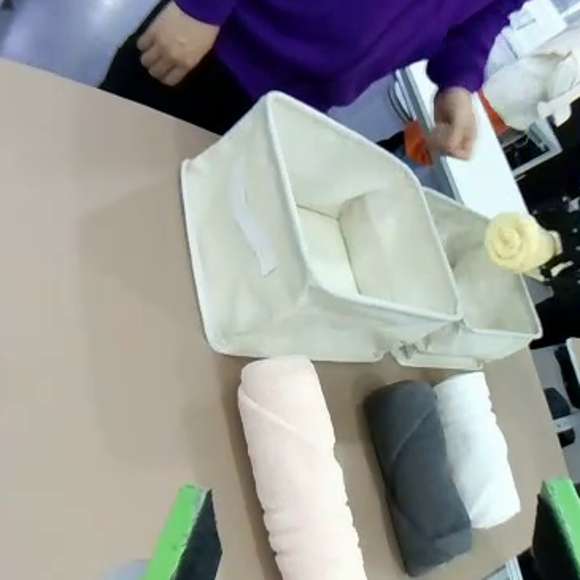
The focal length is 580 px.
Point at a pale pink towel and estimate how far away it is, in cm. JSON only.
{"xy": [283, 409], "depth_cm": 48.7}
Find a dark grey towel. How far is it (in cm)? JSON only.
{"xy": [425, 504], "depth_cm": 60.6}
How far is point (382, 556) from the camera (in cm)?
59.9
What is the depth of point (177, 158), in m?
0.581
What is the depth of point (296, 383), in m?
0.503
